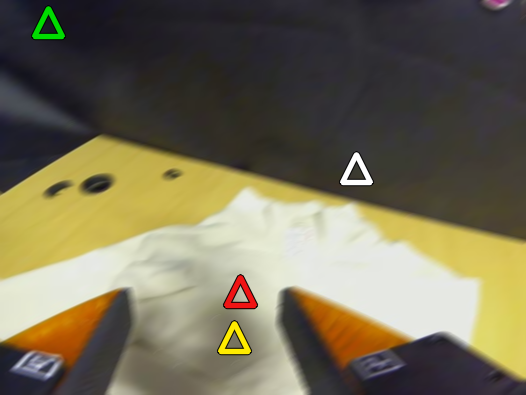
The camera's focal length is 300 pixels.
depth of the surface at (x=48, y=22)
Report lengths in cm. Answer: 25.2 cm
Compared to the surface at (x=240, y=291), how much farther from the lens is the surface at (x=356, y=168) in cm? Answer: 9.7 cm
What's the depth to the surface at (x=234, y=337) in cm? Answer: 23.7 cm
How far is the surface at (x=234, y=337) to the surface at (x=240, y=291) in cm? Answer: 5.4 cm
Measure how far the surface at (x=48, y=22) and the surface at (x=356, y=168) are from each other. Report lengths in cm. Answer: 49.1 cm
